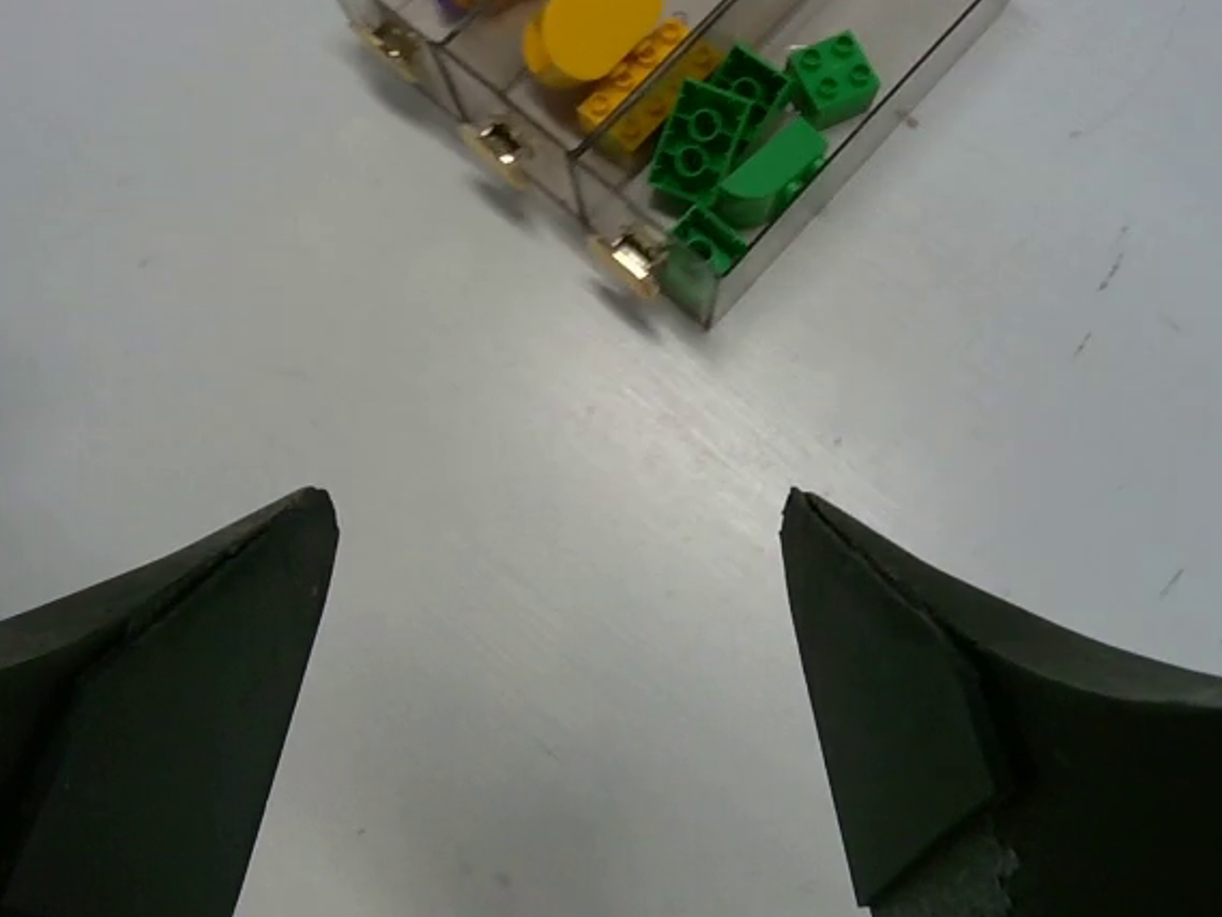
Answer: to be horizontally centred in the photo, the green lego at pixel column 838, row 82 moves left.
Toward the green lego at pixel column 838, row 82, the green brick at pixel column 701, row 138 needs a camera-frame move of 6.2 cm right, 2.8 cm up and 0.7 cm forward.
